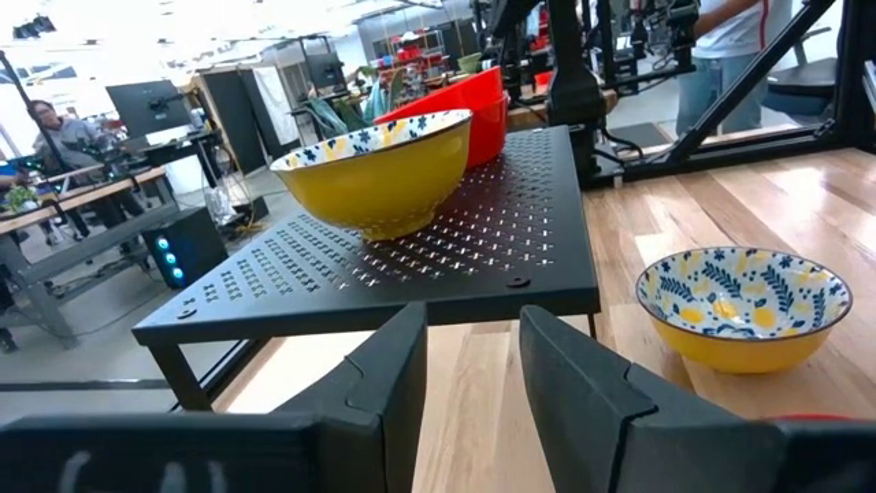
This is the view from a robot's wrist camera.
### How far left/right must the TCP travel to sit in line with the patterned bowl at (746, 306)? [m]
0.224m right

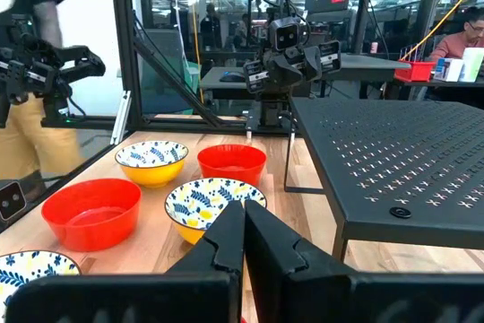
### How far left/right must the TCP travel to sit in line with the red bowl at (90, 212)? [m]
0.194m left

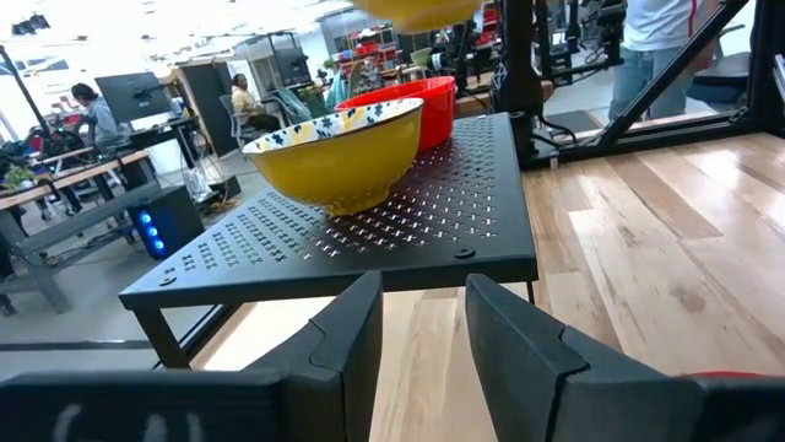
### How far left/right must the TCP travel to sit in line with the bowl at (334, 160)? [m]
0.045m left

